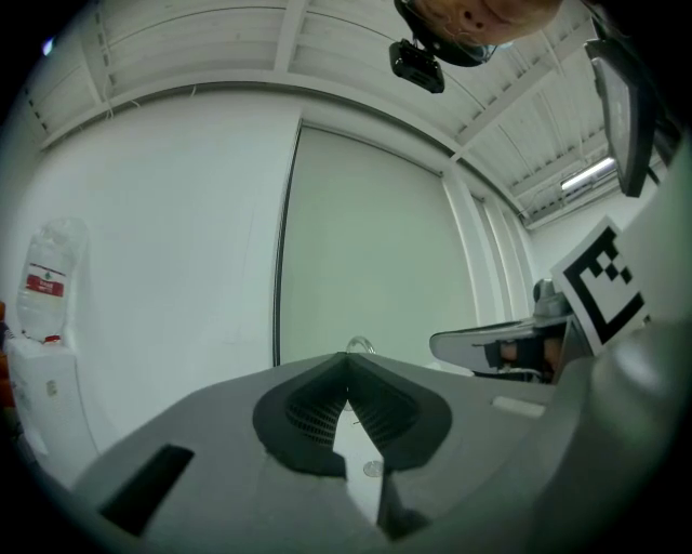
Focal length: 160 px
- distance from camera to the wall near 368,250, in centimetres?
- 88.5 cm
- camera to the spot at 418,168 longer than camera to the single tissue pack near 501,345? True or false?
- This photo doesn't show any single tissue pack.
